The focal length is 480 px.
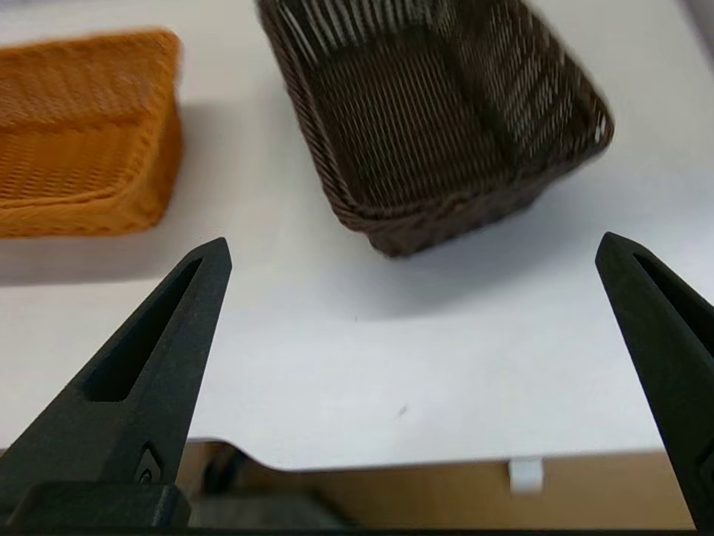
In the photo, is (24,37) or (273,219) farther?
(24,37)

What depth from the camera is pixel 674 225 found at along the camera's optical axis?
0.358 metres

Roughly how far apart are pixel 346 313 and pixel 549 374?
15.0cm

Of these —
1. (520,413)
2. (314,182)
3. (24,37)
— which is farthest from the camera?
(24,37)

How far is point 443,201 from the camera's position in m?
0.293

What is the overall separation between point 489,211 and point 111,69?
36.1cm

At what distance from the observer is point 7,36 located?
590mm

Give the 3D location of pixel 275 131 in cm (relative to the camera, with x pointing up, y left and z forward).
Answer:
(13.0, 7.7, 45.9)

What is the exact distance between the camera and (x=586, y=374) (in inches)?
12.57

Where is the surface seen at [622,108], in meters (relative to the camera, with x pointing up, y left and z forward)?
(0.139, -0.232, 0.412)

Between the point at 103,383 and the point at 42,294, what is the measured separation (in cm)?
40.2

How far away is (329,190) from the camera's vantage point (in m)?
0.292

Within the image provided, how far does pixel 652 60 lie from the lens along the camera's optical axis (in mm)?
432

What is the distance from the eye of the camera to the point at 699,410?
0.082 meters

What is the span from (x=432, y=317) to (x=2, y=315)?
0.362 meters

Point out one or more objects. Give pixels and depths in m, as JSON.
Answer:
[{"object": "orange basket", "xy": [32, 135], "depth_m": 0.497}, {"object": "dark basket", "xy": [428, 112], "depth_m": 0.430}]

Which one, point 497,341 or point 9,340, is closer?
point 497,341

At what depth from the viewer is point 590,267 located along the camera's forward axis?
0.353 m
